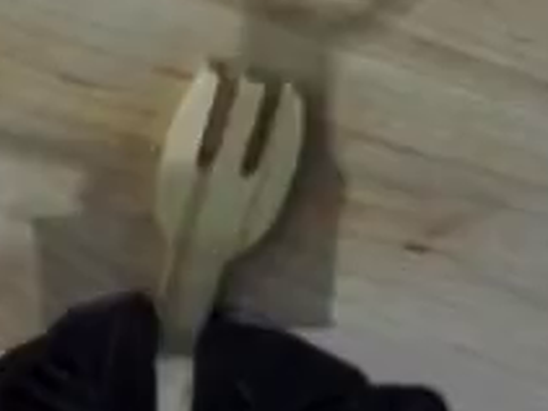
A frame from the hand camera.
Query: What's the camera's distance to the surface at (512, 87)? (in metres) Round it.
Result: approximately 0.19 meters
Query: Estimate the distance from the camera to the surface at (510, 48). (in metres) Round it.
Result: approximately 0.18 meters
Query: I need to know which of the surface at (390, 136) and the surface at (370, 365) is farther from the camera.
Result: the surface at (370, 365)
Query: Checking: how far is the surface at (458, 58) from my camera right now? (in metres) Round it.
Result: approximately 0.18 meters
Query: Tell me the distance from the viewpoint to the surface at (414, 334). (in metres) Round it.
Result: approximately 0.21 meters
Query: At what distance from the camera does the surface at (409, 3) appear? (in metres) Round it.
Result: approximately 0.18 meters
Query: How far is the surface at (370, 365) located from the surface at (390, 136)? (in metres) Round it.
Result: approximately 0.06 meters
